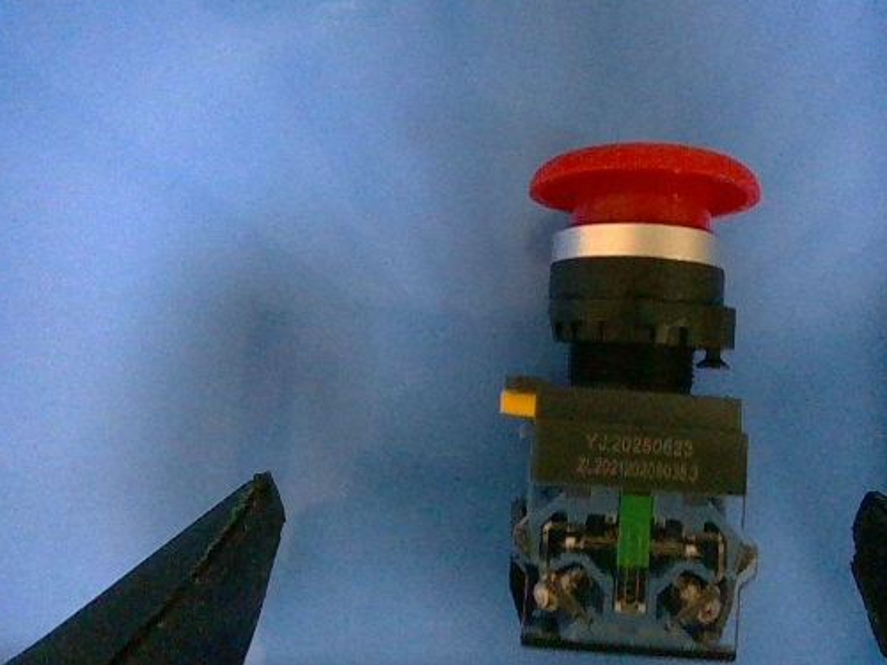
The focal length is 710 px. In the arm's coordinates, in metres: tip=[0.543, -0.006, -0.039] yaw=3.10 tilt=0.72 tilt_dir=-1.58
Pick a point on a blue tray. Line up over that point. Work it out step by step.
Blue tray: pixel (190, 256)
Going straight down, the gripper lands at: (554, 486)
Error right in the picture ≈ -0.070 m
Error up in the picture ≈ 0.042 m
Picture right, in the arm's axes = (cos(yaw), sin(yaw)) = (cos(3.10), sin(3.10)) = (-0.999, 0.042)
Picture up, in the arm's axes = (-sin(yaw), cos(yaw)) = (-0.042, -0.999)
Move = error right × picture right + error up × picture up = -0.070 × (-0.999, 0.042) + 0.042 × (-0.042, -0.999) = (0.068, -0.045) m
Target = tip + move = (0.543, -0.006) + (0.068, -0.045) = (0.611, -0.051) m
Distance to move = √(0.068² + (-0.045)²) = 0.082 m
Lined up to begin with (within 0.02 m)? 0.082 ≥ 0.02, so no
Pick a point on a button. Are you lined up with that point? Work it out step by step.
Button: pixel (635, 415)
Going straight down, the gripper lands at: (554, 486)
Error right in the picture ≈ 0.012 m
Error up in the picture ≈ 0.010 m
Picture right, in the arm's axes = (cos(yaw), sin(yaw)) = (cos(3.10), sin(3.10)) = (-0.999, 0.042)
Picture up, in the arm's axes = (-sin(yaw), cos(yaw)) = (-0.042, -0.999)
Move = error right × picture right + error up × picture up = 0.012 × (-0.999, 0.042) + 0.010 × (-0.042, -0.999) = (-0.012, -0.009) m
Target = tip + move = (0.543, -0.006) + (-0.012, -0.009) = (0.531, -0.015) m
Distance to move = √((-0.012)² + (-0.009)²) = 0.015 m
Lined up (within 0.02 m)? 0.015 < 0.02, so yes
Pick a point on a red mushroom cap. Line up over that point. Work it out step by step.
Red mushroom cap: pixel (643, 183)
Going straight down, the gripper lands at: (554, 486)
Error right in the picture ≈ 0.012 m
Error up in the picture ≈ 0.045 m
Picture right, in the arm's axes = (cos(yaw), sin(yaw)) = (cos(3.10), sin(3.10)) = (-0.999, 0.042)
Picture up, in the arm's axes = (-sin(yaw), cos(yaw)) = (-0.042, -0.999)
Move = error right × picture right + error up × picture up = 0.012 × (-0.999, 0.042) + 0.045 × (-0.042, -0.999) = (-0.014, -0.044) m
Target = tip + move = (0.543, -0.006) + (-0.014, -0.044) = (0.529, -0.050) m
Distance to move = √((-0.014)² + (-0.044)²) = 0.046 m
Lined up to begin with (within 0.02 m)? 0.046 ≥ 0.02, so no
